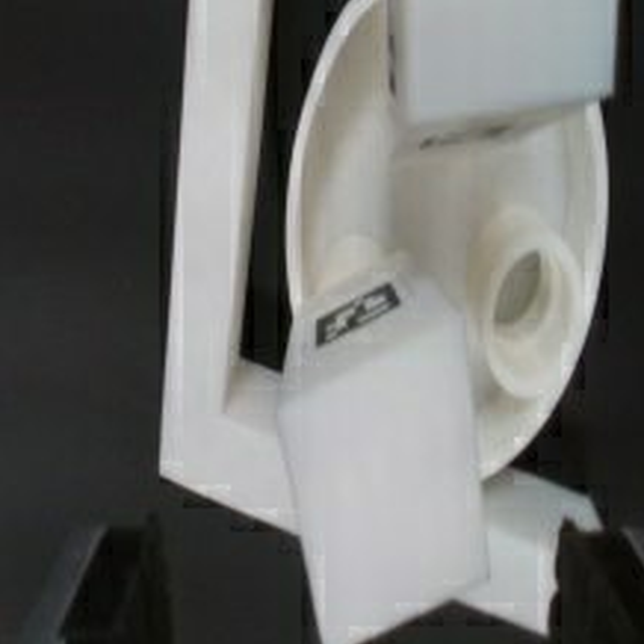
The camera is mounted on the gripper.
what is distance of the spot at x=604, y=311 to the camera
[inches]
7.2
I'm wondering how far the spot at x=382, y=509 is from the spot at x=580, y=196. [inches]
4.1
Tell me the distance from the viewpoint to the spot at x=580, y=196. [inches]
6.0
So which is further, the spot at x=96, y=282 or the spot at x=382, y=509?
spot at x=96, y=282
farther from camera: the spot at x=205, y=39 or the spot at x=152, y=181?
spot at x=152, y=181
